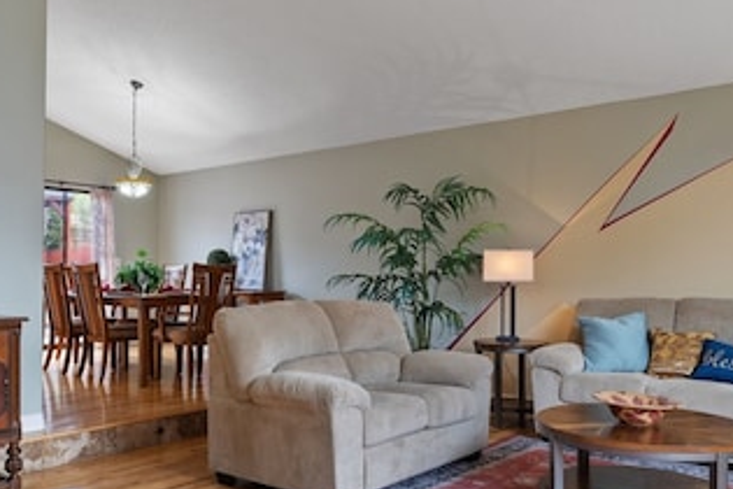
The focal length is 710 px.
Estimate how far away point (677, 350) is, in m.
4.43
